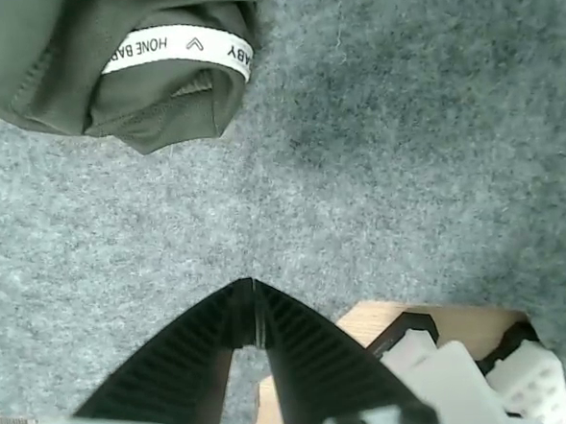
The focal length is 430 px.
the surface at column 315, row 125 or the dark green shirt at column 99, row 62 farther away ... The surface at column 315, row 125
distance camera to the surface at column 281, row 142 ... 16.9cm
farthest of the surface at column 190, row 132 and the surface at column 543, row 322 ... The surface at column 543, row 322
